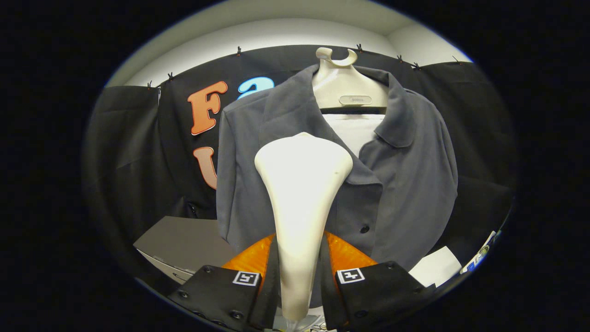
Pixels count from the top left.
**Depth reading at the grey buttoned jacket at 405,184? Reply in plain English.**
In camera coordinates, the grey buttoned jacket at 405,184 has a depth of 0.189 m.

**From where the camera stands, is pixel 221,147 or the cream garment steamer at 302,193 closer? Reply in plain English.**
Of the two, pixel 221,147 and the cream garment steamer at 302,193, the one nearest the camera is the cream garment steamer at 302,193.

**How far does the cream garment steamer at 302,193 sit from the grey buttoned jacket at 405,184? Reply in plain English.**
From the grey buttoned jacket at 405,184 to the cream garment steamer at 302,193 it is 0.181 m.

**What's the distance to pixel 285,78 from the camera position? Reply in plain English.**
The camera sees pixel 285,78 at a depth of 0.688 m.

